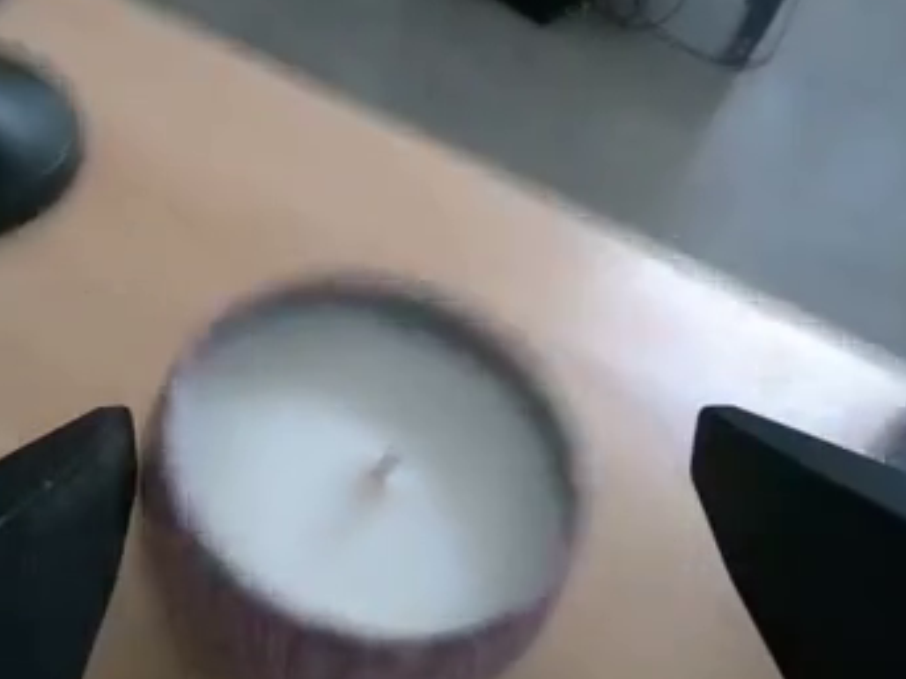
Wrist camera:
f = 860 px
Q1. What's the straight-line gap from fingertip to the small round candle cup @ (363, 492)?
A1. Roughly 1.5 cm.

